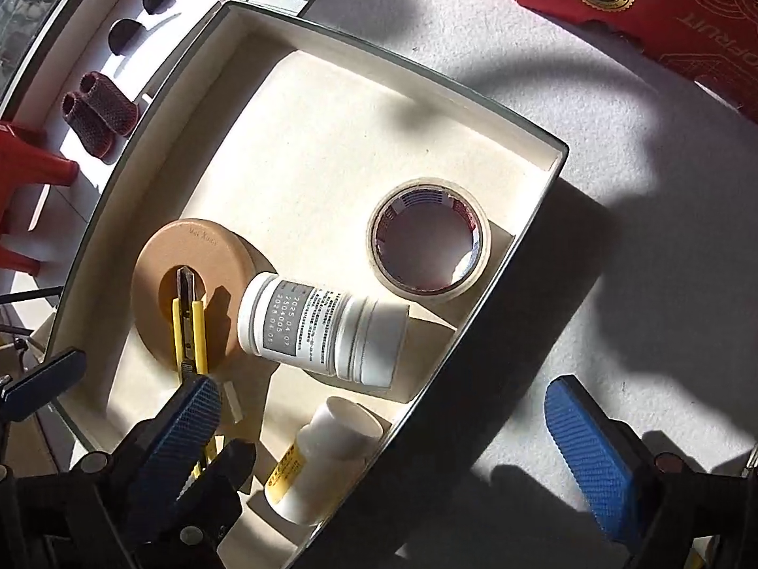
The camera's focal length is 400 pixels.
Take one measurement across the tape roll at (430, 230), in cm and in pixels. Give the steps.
Actual size ≈ 5.1 cm
Edges: (428, 178), (428, 301)
Size in pixels = 301 − 178 = 123 px
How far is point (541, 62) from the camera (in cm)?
19.3
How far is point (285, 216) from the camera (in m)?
0.205
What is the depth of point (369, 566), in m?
0.188
